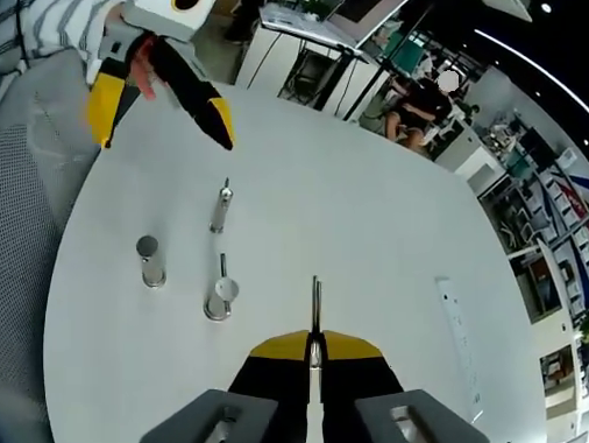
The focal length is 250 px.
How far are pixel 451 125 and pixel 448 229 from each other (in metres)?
3.287

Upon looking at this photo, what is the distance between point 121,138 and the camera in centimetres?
28.7

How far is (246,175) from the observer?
34.6 centimetres

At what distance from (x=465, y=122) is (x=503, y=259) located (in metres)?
3.168

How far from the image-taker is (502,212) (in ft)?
11.453

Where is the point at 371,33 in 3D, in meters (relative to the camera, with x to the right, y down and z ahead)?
(0.185, -0.464, 0.457)

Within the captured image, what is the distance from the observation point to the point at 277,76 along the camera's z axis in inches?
70.34

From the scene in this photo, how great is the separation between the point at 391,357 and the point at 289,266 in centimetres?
18.1

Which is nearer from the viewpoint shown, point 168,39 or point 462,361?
point 168,39

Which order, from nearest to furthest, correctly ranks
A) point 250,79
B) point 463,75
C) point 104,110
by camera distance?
point 104,110 → point 250,79 → point 463,75

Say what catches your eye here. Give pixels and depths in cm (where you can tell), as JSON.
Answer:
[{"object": "cotter pin", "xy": [314, 304]}, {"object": "white power strip", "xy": [458, 333], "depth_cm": 34.2}]

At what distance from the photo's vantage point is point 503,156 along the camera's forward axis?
290.0 cm

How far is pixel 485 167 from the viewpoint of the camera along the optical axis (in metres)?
2.755

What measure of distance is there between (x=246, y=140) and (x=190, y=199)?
0.527 ft

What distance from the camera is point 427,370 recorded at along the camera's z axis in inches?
10.82

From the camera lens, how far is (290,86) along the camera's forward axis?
2337 mm

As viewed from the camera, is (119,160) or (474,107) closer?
(119,160)

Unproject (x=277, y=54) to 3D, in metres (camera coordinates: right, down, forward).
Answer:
(-0.144, -1.321, 1.634)
